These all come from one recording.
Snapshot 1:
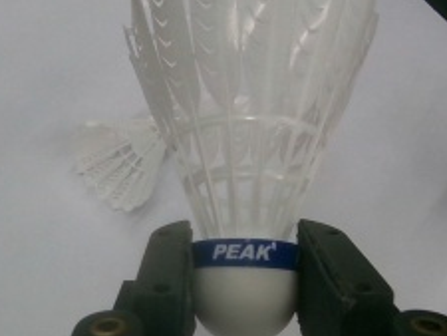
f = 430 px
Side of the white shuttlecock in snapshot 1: left.
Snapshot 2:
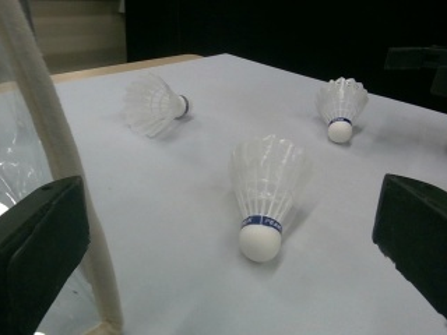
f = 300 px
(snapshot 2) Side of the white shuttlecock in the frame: right.
